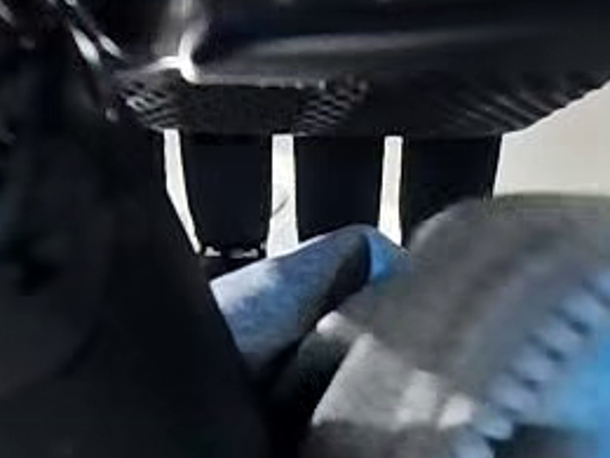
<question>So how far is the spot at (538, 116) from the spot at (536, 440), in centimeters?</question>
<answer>3.6 cm.</answer>
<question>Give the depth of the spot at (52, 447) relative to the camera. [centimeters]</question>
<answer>5.9 cm.</answer>
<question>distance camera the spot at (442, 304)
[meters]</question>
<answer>0.083 m.</answer>
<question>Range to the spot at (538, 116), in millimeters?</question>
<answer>82 mm.</answer>
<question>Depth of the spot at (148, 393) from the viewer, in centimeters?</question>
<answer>6.1 cm.</answer>
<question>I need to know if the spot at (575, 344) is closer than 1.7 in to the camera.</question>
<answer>Nope.</answer>
